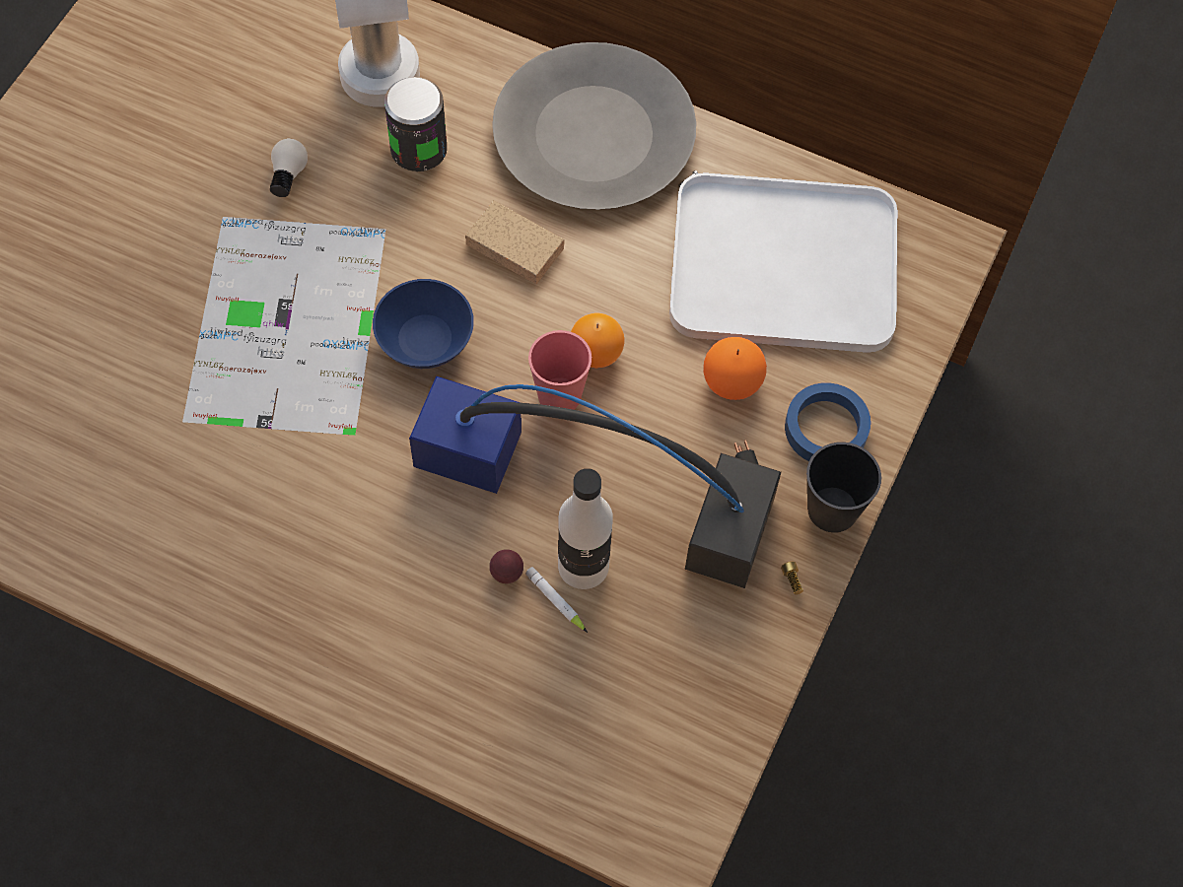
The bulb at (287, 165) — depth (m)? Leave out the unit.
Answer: 2.4
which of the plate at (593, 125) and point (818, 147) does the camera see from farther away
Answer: point (818, 147)
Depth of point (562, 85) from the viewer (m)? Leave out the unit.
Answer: 2.5
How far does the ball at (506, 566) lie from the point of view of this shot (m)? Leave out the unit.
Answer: 2.1
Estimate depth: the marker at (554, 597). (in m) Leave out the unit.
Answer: 2.1
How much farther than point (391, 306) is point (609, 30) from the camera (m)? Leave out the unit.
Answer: 0.6
